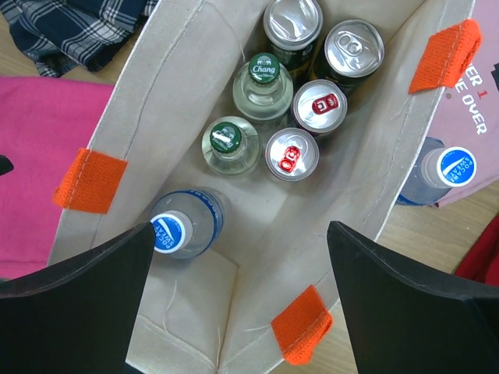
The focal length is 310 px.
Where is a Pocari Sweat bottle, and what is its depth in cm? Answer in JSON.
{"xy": [188, 216], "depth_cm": 24.3}
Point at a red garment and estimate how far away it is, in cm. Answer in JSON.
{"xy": [479, 266], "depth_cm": 40.9}
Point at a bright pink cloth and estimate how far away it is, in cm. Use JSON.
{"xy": [49, 114], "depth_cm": 40.6}
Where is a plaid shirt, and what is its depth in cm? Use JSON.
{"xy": [63, 34], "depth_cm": 39.5}
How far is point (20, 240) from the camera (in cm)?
39.7
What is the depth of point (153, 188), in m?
0.256
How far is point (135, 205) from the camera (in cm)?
24.2
